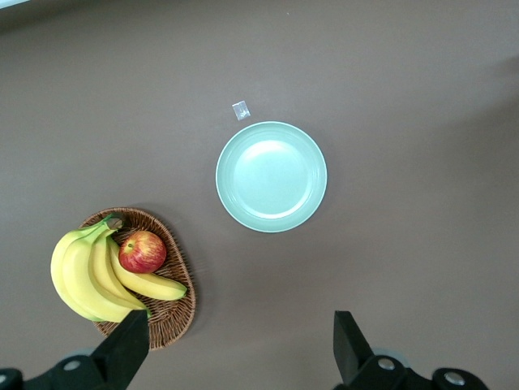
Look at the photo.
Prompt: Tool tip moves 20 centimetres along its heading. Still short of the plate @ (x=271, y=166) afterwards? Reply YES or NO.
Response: YES

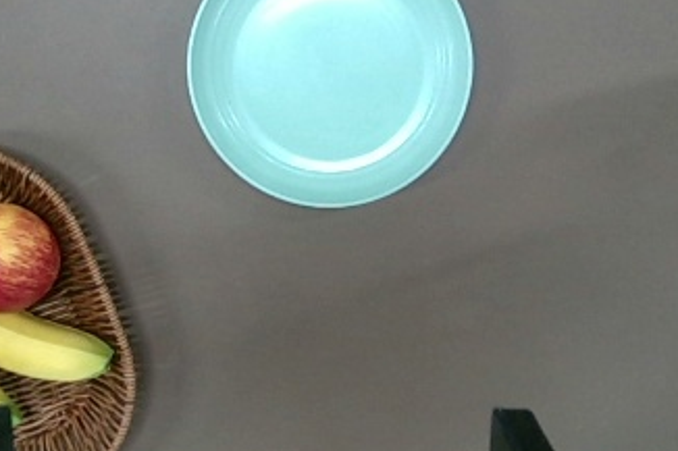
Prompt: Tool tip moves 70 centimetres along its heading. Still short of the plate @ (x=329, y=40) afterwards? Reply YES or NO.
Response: NO

